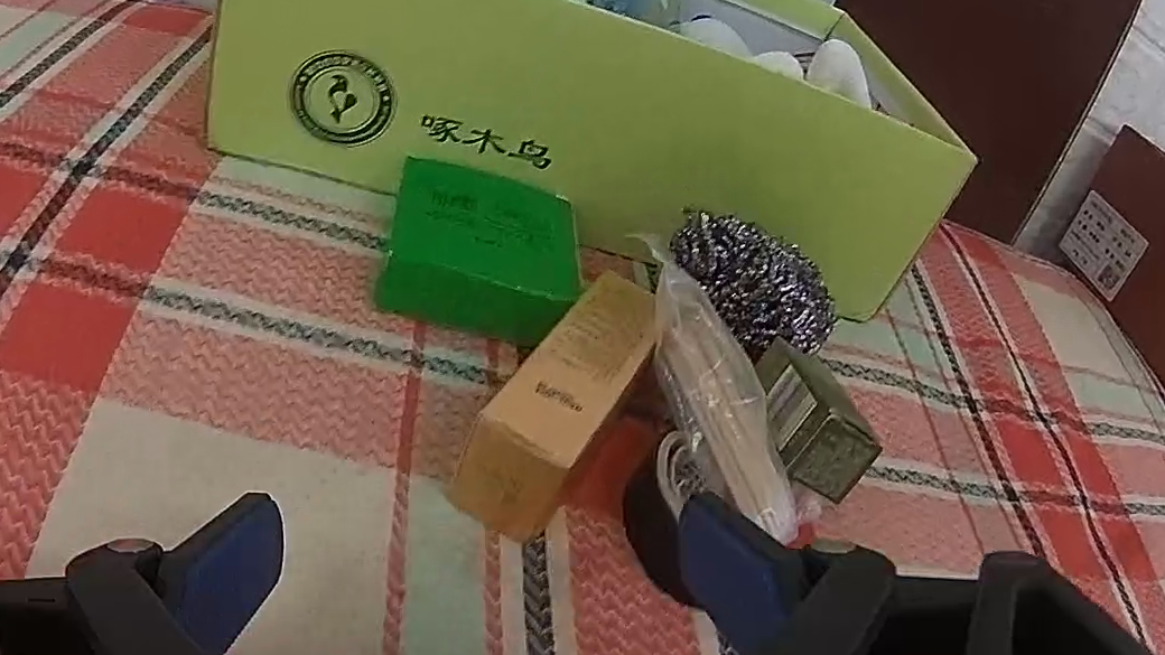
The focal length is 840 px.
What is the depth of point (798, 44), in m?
0.399
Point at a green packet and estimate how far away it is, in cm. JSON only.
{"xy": [478, 239], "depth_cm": 25.2}
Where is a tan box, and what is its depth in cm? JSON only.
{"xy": [562, 403], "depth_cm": 19.3}
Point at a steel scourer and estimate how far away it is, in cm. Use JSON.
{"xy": [754, 273], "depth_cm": 26.0}
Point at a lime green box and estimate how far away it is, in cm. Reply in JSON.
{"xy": [581, 129], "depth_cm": 27.3}
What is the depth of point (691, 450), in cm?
20.9
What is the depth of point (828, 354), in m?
0.304
